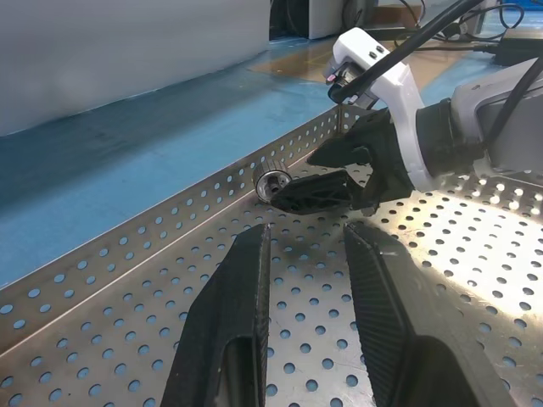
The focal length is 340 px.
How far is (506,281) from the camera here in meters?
0.208

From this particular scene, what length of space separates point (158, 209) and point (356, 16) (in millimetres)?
881

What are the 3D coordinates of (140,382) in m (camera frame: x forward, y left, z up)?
(0.170, 0.068, -0.091)

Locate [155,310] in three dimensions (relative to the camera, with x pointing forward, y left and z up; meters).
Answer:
(0.206, 0.073, -0.065)

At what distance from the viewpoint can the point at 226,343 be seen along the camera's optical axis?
0.183 ft

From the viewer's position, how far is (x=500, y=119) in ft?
0.578

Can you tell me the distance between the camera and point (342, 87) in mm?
200

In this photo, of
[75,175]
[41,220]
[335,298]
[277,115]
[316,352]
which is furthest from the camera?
[277,115]

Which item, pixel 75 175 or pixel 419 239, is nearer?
pixel 419 239

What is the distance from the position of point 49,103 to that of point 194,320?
20.26 inches

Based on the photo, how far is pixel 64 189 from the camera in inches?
12.90

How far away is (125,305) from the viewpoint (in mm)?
211

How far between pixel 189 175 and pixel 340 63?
7.63 inches

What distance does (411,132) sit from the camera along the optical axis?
203 millimetres

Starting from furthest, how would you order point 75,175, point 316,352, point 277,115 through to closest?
point 277,115 → point 75,175 → point 316,352

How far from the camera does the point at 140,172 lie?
34.8 centimetres

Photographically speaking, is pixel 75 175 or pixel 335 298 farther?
pixel 75 175

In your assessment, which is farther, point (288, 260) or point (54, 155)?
point (54, 155)

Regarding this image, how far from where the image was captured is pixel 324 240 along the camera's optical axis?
0.249 m

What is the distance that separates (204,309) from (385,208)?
0.783 ft

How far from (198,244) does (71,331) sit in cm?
9.8

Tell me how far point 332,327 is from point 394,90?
5.66 inches

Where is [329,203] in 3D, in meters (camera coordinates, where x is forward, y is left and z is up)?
(0.252, -0.043, 0.002)
